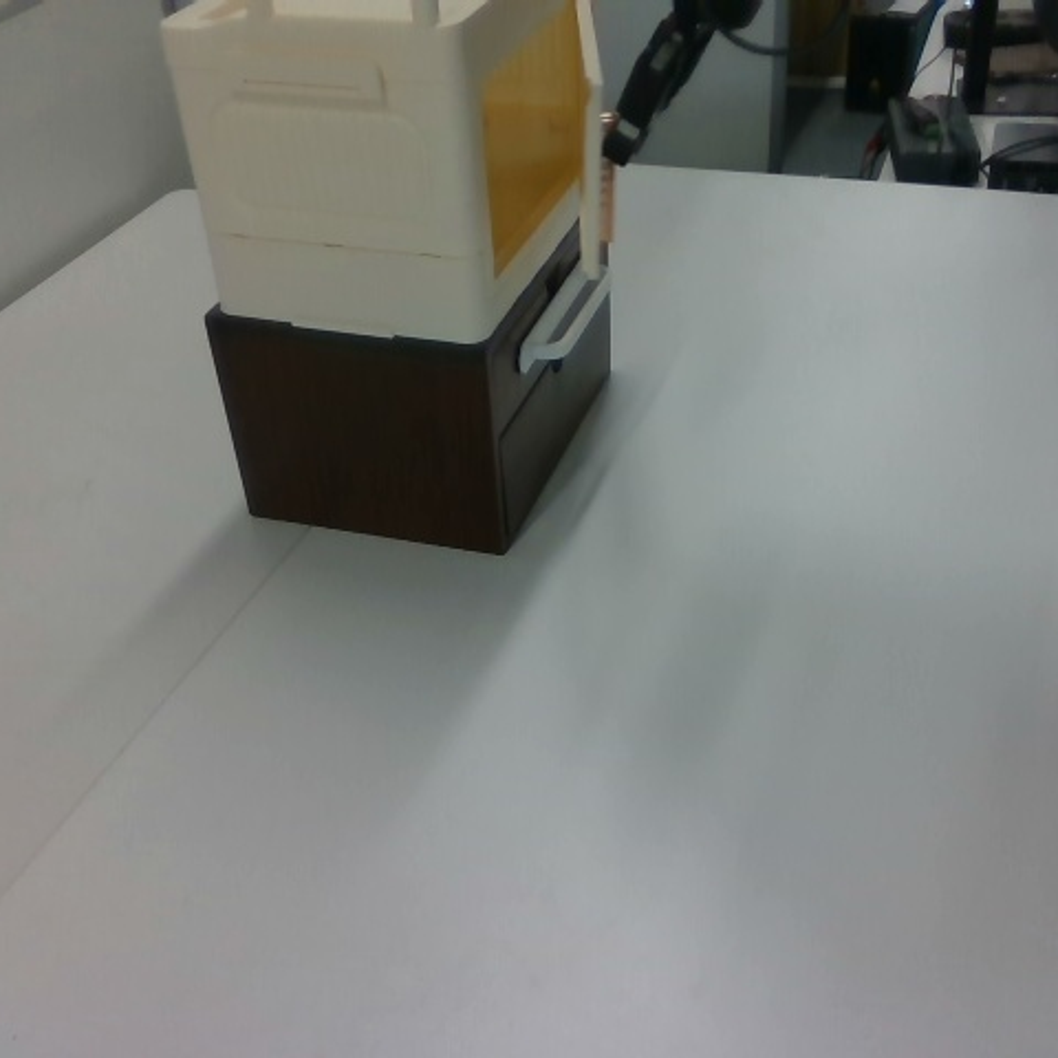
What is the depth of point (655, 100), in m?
0.939
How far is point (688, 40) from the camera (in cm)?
92.7
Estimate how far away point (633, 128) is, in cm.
98.7
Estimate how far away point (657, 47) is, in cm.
93.6
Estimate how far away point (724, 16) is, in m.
0.917
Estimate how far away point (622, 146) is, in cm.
99.8
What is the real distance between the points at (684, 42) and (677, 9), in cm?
2.2
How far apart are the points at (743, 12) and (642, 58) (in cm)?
7.7
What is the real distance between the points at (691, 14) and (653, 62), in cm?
4.1
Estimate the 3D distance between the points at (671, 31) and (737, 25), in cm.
4.5
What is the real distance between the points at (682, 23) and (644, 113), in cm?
6.5
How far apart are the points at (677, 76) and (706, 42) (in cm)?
3.6
